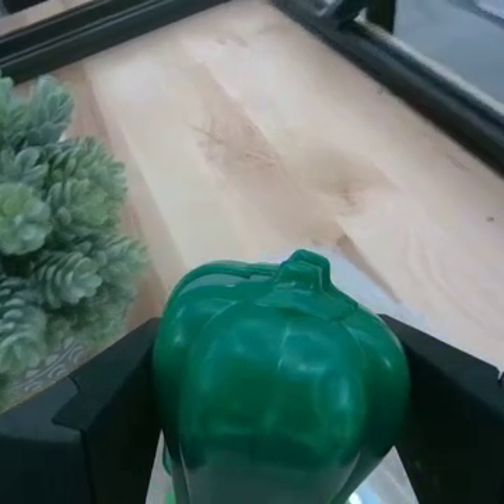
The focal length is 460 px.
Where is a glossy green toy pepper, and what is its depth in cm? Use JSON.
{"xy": [282, 364], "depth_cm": 7.0}
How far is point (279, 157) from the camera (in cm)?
30.3
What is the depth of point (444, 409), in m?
0.074
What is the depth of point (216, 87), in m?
0.368
